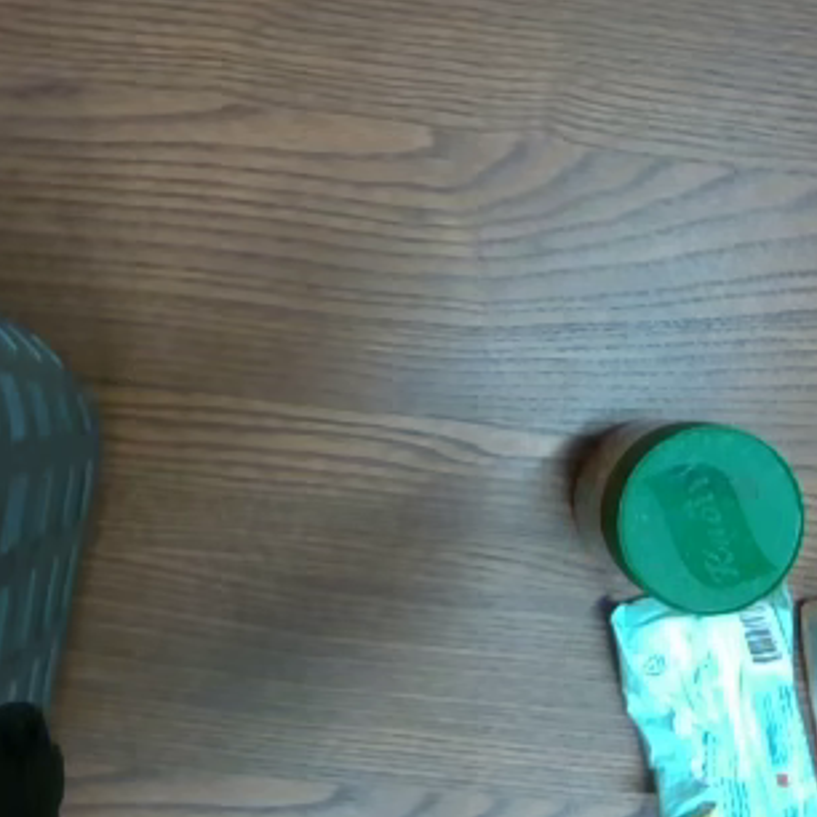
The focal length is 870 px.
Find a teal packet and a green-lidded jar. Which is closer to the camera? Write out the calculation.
Teal packet: pixel (706, 663), depth ≈ 35.8 cm
Green-lidded jar: pixel (687, 497), depth ≈ 29.4 cm
Comparison: 29.4 < 35.8
Answer: green-lidded jar
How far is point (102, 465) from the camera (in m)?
0.36
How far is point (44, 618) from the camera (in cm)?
30.7
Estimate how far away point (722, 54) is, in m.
0.37
